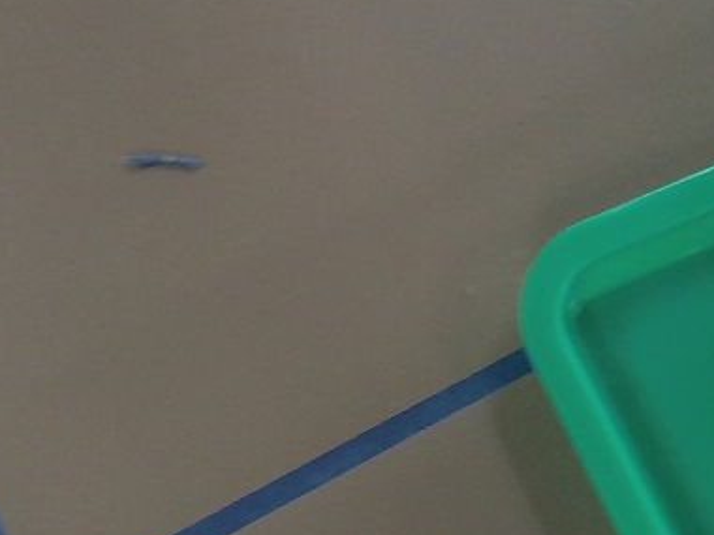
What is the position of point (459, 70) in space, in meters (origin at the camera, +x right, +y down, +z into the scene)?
(0.043, -0.084, 0.378)

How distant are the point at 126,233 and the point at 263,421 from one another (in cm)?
10.0

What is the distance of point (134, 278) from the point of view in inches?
14.57

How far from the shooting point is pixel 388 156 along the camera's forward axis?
0.37m

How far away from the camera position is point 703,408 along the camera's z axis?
334mm

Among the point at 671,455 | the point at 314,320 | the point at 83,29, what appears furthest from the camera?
the point at 83,29

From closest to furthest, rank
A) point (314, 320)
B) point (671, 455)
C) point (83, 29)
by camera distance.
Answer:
point (671, 455)
point (314, 320)
point (83, 29)

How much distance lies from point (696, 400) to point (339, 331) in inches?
5.50

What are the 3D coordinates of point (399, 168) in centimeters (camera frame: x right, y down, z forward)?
(1.8, -4.2, 37.2)

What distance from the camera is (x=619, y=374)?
340 millimetres

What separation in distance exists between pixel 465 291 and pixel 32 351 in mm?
185

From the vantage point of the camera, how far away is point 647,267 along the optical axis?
343 mm

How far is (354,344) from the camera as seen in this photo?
0.36 m

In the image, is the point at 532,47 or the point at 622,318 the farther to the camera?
the point at 532,47

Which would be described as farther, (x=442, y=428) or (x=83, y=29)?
(x=83, y=29)

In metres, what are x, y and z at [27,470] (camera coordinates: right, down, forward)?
(-0.138, 0.085, 0.359)

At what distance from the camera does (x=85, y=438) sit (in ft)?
1.18

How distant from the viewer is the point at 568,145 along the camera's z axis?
36.9 centimetres

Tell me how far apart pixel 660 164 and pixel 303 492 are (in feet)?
0.65

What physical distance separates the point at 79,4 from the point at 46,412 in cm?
18.2

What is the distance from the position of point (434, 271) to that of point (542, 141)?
0.07 metres

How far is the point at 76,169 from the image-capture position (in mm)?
380

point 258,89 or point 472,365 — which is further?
point 258,89
